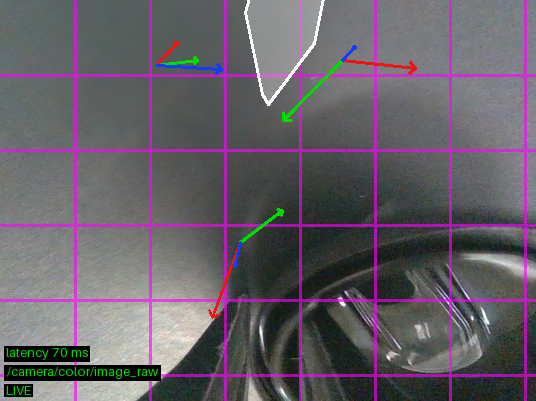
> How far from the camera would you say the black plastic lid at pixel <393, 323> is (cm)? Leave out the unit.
9.7
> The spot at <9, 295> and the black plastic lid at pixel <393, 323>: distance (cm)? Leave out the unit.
11.1
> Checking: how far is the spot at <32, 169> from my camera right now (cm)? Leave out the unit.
7.7
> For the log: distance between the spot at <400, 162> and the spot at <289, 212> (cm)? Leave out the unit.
3.2
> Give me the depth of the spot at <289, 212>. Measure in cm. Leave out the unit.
8.8
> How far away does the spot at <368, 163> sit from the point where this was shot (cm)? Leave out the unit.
8.5
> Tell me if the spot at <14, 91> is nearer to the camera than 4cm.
no
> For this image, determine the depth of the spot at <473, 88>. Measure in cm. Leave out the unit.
8.1
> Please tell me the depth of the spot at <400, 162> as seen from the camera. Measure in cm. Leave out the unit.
8.5
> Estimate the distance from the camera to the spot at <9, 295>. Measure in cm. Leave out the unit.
9.0
